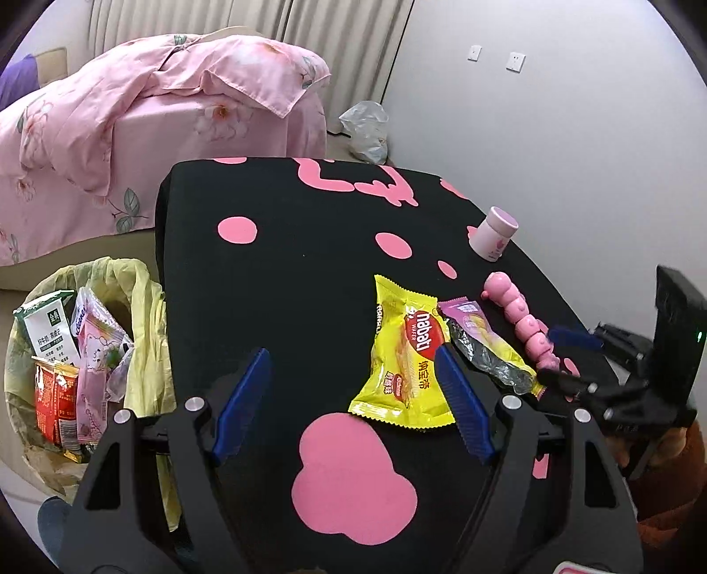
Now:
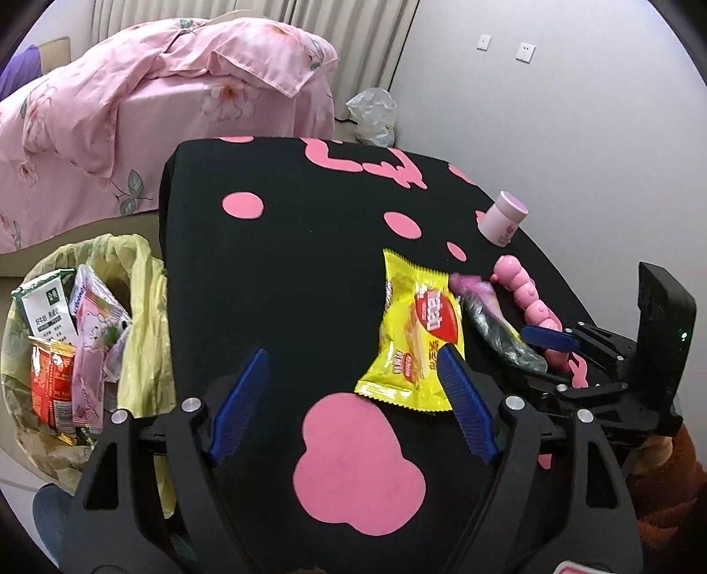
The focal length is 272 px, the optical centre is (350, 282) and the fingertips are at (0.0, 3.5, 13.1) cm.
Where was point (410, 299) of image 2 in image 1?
[400, 321]
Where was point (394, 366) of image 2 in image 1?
[385, 387]
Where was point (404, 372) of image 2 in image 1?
[394, 392]
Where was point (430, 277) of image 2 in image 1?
[419, 300]
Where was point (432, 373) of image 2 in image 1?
[421, 392]
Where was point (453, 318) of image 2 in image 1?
[441, 338]
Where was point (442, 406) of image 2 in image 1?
[432, 423]
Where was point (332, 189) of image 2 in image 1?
[324, 210]
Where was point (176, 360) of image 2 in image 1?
[177, 380]
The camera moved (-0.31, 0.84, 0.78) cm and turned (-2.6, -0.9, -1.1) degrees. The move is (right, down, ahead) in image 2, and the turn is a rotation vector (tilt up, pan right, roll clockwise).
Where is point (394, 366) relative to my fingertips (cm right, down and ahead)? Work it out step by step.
In image 1: (385, 387)
Lens distortion: small
Corrected for the turn = (385, 387) rotated by (2.6, 0.9, 1.1) degrees = (387, 374)
Disparity in y = 374 - 366 = 8 px, too small to triangulate
Depth ≈ 15.5 cm
Right of the camera ≈ 2.7 cm
Down from the camera ≈ 5.0 cm
From the fingertips = (right, down, depth) - fingertips = (2.7, 5.0, 15.5) - (0.0, 3.5, 13.1) = (2.7, 1.5, 2.4) cm
Would closing now pinch that exact spot? no
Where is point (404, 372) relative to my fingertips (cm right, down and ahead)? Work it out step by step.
In image 1: (394, 392)
Lens distortion: small
Corrected for the turn = (394, 392) rotated by (2.6, 0.9, 1.1) degrees = (396, 379)
Disparity in x = 396 - 404 = -8 px, too small to triangulate
Depth ≈ 15.4 cm
Right of the camera ≈ 3.2 cm
Down from the camera ≈ 5.4 cm
From the fingertips = (right, down, depth) - fingertips = (3.2, 5.4, 15.4) - (0.0, 3.5, 13.1) = (3.2, 1.9, 2.3) cm
Would closing now pinch that exact spot? no
